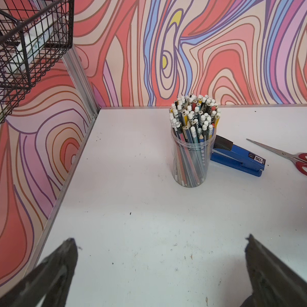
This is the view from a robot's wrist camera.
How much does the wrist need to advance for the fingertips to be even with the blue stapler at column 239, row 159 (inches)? ~11.4 in
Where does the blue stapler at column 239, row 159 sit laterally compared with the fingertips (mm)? right by 189 mm
